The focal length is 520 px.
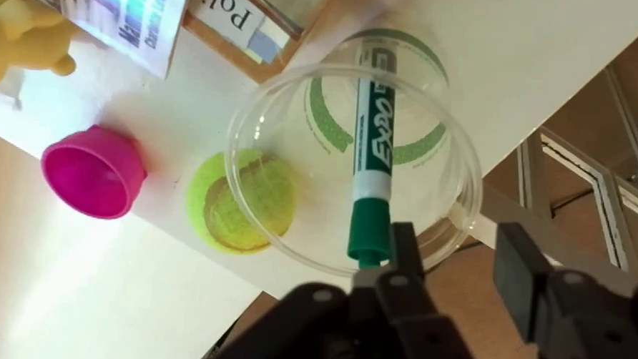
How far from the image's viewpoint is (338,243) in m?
0.344

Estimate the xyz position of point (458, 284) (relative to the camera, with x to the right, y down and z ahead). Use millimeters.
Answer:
(461, 349, 1694)

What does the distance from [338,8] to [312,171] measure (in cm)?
9.8

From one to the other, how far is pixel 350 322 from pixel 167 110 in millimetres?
238

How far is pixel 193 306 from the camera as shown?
0.812m

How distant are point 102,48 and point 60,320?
0.772 metres

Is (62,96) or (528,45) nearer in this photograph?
(528,45)

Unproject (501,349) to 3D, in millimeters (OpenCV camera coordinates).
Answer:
(656, 610, 1822)

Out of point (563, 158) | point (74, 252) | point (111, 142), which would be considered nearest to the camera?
point (111, 142)

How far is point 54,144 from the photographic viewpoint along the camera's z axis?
326mm

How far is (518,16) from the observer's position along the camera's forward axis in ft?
0.765

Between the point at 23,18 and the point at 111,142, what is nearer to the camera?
the point at 23,18

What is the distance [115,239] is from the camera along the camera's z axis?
2.515 feet

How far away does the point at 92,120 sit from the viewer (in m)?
0.345

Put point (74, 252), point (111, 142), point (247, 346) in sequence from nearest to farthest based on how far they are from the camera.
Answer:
point (247, 346) < point (111, 142) < point (74, 252)

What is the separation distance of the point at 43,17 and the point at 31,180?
0.538 metres

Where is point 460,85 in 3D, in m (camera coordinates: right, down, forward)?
(0.071, -0.047, 0.259)

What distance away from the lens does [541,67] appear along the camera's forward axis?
0.244 meters

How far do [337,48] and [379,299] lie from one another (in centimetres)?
16.8

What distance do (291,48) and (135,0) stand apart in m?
0.066

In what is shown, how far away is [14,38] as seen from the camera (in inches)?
10.48

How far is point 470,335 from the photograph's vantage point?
1.821 meters

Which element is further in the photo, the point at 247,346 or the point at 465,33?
the point at 465,33
